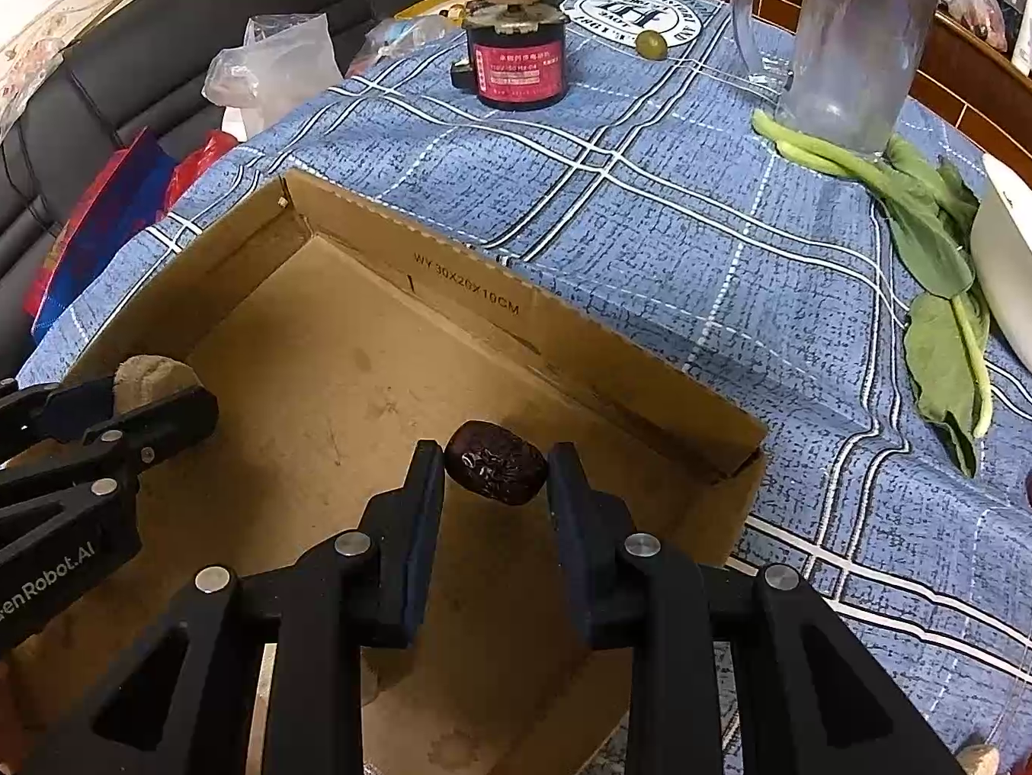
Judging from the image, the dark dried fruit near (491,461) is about twenty-six millimetres long.
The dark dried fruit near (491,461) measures eighteen millimetres across.
